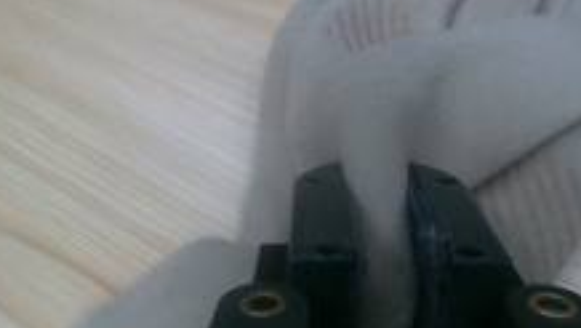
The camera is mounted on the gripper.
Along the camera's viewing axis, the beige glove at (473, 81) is 113 millimeters out.
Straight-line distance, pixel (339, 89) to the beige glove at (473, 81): 26 millimeters.
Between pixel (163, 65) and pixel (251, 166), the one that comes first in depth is pixel (251, 166).
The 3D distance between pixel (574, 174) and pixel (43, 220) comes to 115 millimeters.
